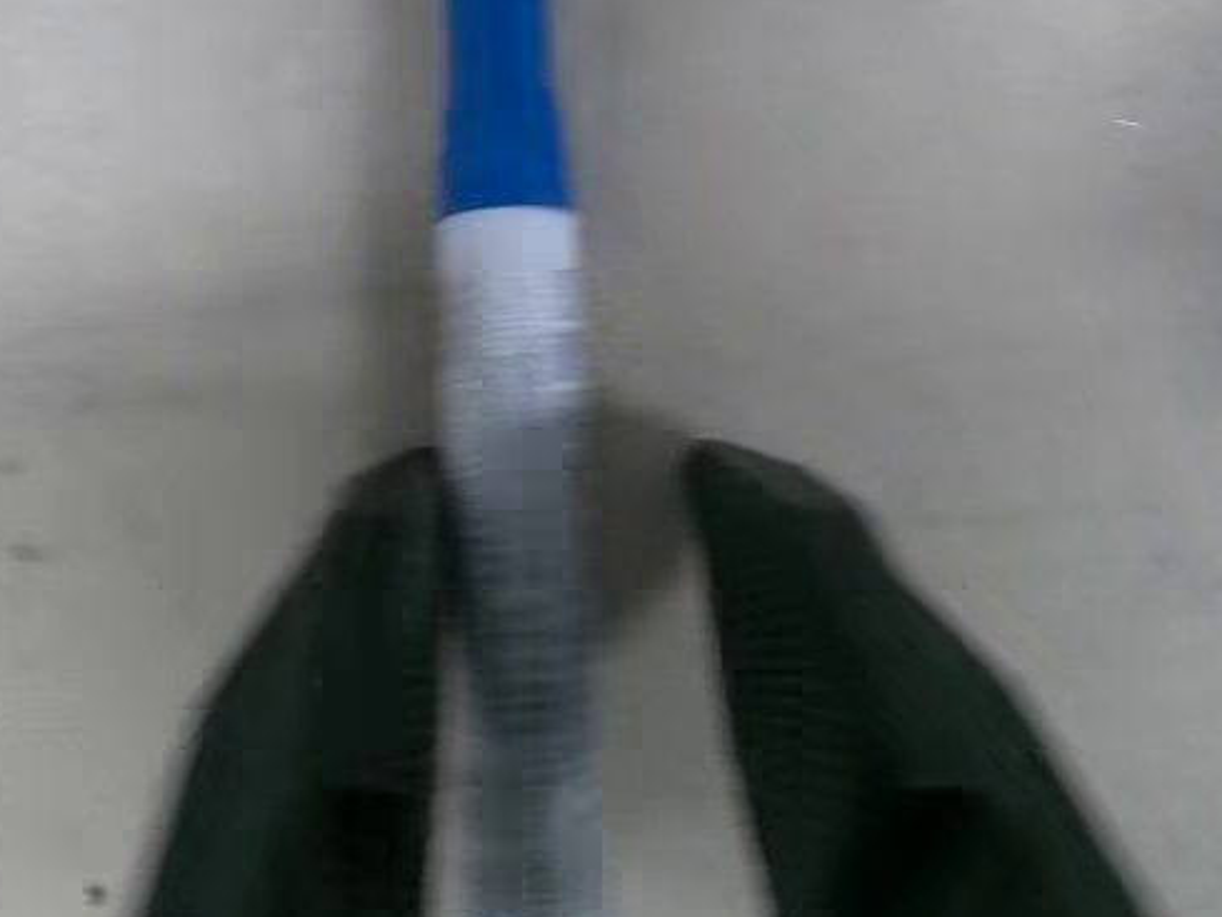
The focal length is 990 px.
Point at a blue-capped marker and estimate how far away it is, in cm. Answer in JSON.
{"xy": [508, 343], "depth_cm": 8.6}
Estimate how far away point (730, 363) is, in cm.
9.6
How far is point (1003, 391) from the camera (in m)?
0.095
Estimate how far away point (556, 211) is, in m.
0.087
